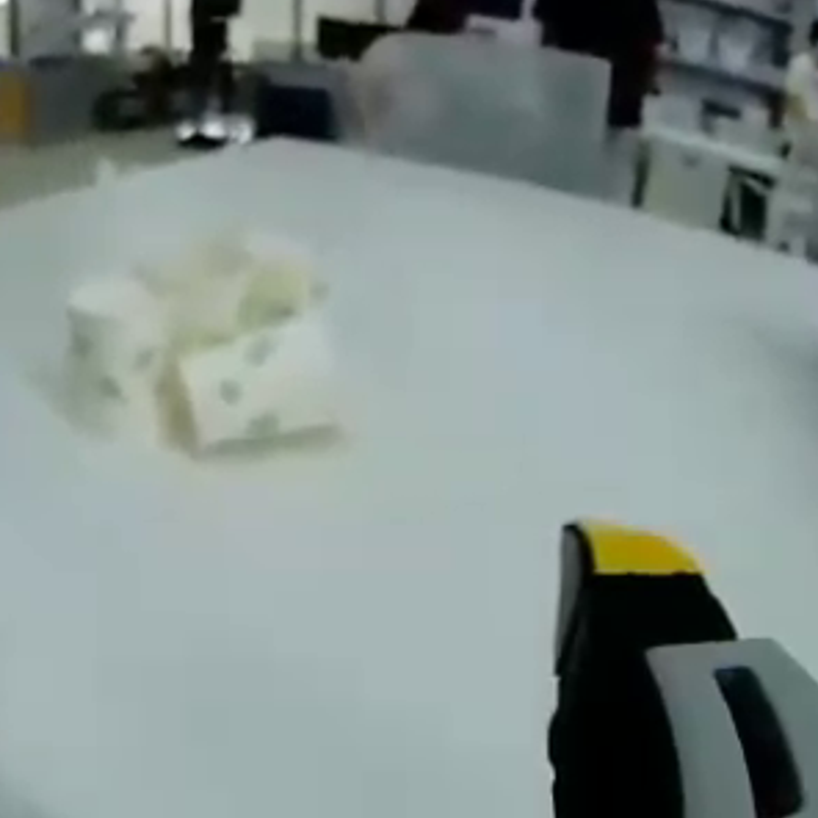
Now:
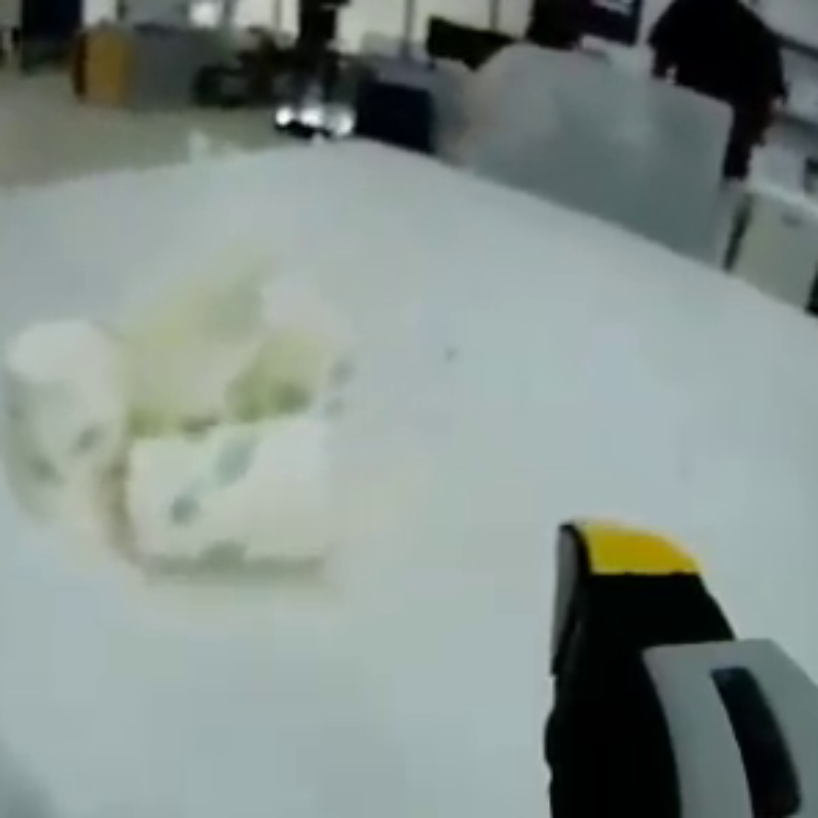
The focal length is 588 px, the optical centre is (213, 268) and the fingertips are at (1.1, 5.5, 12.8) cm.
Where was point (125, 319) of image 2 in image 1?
[150, 267]
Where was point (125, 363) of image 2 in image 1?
[161, 298]
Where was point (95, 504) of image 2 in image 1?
[155, 408]
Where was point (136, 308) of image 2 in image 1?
[153, 260]
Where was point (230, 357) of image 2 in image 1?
[234, 287]
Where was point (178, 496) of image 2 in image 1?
[223, 380]
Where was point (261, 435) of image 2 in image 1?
[274, 334]
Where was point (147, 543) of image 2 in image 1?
[204, 426]
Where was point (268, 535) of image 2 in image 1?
[295, 405]
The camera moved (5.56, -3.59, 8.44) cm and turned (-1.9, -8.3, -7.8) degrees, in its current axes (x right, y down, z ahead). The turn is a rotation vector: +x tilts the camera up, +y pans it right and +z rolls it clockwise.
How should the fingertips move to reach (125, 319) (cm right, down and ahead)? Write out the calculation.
In image 1: (150, 267)
Lens distortion: small
Without the rotation = (150, 267) rotated by (1.9, 8.3, 7.8) degrees = (237, 245)
Parallax in x = 237 - 125 = 112 px
Pixels from centre = 237 - 213 = 24 px
Depth = (focal length * move right - pixels from centre * move ahead) / parallax = (588 * 5.56 - 24 * 8.44) / 112 = (3269.28 - 202.56) / 112 = 3066.72 / 112 = 27.4 cm
Right of the camera = (x - centre x) * depth / focal length = (125 - 213) * 27.4 / 588 = -4.1 cm
Down from the camera = (y - centre y) * depth / focal length = (319 - 268) * 27.4 / 588 = 2.4 cm
Offset = (right, down, depth) - fingertips = (-4.1, 2.4, 27.4) - (1.1, 5.5, 12.8) = (-5.2, -3.1, 14.6) cm
Between the fingers? no
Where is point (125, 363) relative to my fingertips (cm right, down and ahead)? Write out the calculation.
In image 1: (161, 298)
Lens distortion: small
Without the rotation = (161, 298) rotated by (1.9, 8.3, 7.8) degrees = (244, 277)
Parallax in x = 244 - 125 = 119 px
Pixels from centre = 244 - 213 = 31 px
Depth = (focal length * move right - pixels from centre * move ahead) / parallax = (588 * 5.56 - 31 * 8.44) / 119 = (3269.28 - 261.64) / 119 = 3007.64 / 119 = 25.3 cm
Right of the camera: about -3.9 cm
Down from the camera: about 4.2 cm
Offset = (right, down, depth) - fingertips = (-3.9, 4.2, 25.3) - (1.1, 5.5, 12.8) = (-5.0, -1.3, 12.5) cm
Between the fingers? no
